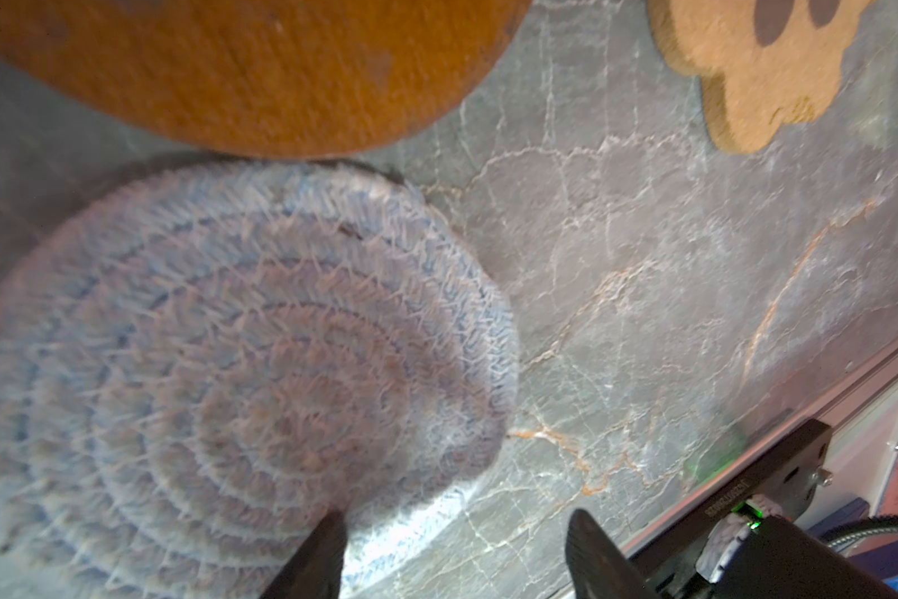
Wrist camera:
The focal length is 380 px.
Tell me how far the end effector's fingertips are from the grey-blue coaster at (235,391).
1) 6.0 cm 2) 10.7 cm
1)
